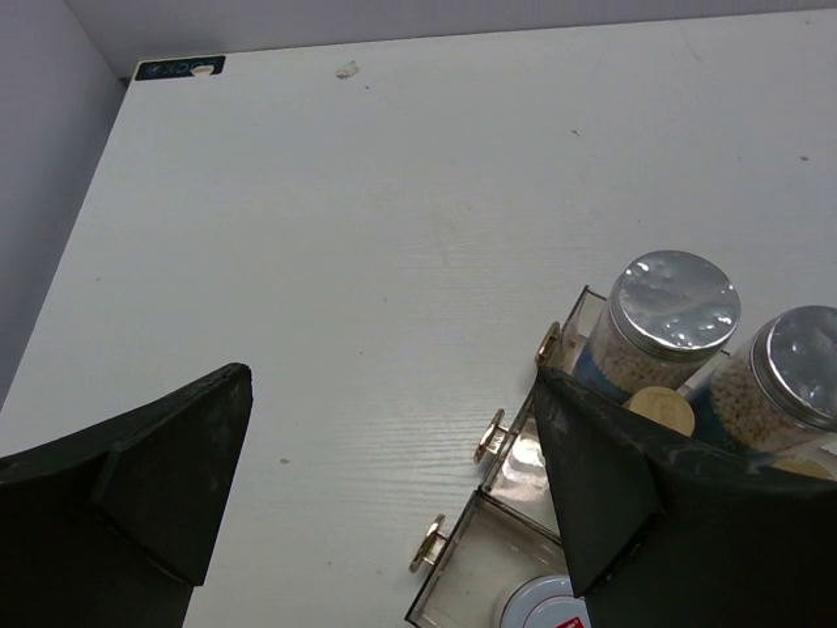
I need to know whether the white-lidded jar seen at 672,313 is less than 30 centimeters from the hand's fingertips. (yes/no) yes
